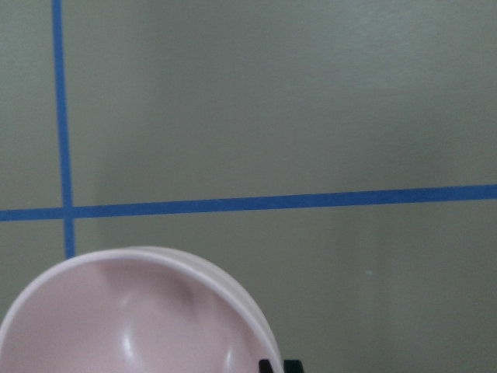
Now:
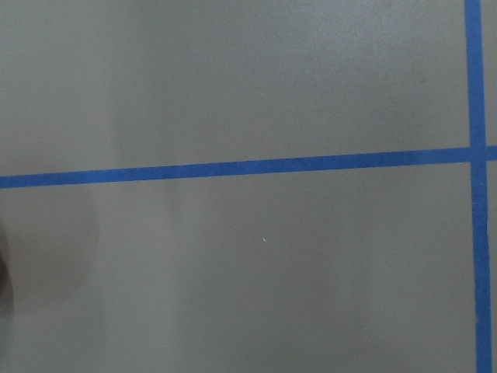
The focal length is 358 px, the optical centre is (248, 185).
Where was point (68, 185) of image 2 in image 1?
[141, 216]
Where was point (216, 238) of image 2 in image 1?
[286, 271]
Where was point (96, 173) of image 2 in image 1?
[168, 206]
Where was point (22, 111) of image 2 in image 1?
[99, 146]
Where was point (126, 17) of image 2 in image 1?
[201, 59]
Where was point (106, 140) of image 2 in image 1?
[178, 174]
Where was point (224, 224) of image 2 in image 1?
[294, 258]
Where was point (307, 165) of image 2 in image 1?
[380, 200]
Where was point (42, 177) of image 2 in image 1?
[115, 209]
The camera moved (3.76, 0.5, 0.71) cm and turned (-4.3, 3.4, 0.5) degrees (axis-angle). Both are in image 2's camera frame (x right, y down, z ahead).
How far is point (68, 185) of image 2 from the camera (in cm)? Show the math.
Same point in image 1: (141, 216)
Lens distortion: small
With the camera's turn undone = (141, 216) rotated by (4.3, -3.4, -0.5) degrees = (118, 190)
Parallax in x = 118 - 68 = 50 px
Pixels from centre = 118 - 248 = -130 px
Depth = (focal length · move right - pixels from centre · move ahead) / parallax = (358 · 3.76 - (-130) · 0.71) / 50 = (1346.08 - (-92.3)) / 50 = 1438.38 / 50 = 28.8 cm
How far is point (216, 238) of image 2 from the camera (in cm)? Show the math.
Same point in image 1: (286, 271)
Lens distortion: small
With the camera's turn undone = (286, 271) rotated by (4.3, -3.4, -0.5) degrees = (265, 242)
Parallax in x = 265 - 216 = 49 px
Pixels from centre = 265 - 248 = 17 px
Depth = (focal length · move right - pixels from centre · move ahead) / parallax = (358 · 3.76 - 17 · 0.71) / 49 = (1346.08 - 12.07) / 49 = 1334.01 / 49 = 27.2 cm
